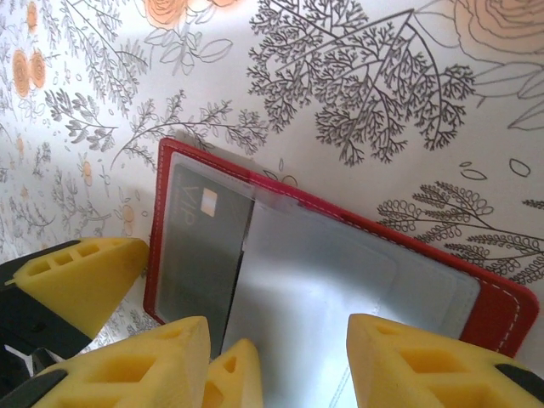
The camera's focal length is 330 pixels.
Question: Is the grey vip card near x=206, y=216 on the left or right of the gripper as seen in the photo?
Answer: left

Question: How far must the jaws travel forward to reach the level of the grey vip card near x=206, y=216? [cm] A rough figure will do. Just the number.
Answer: 6

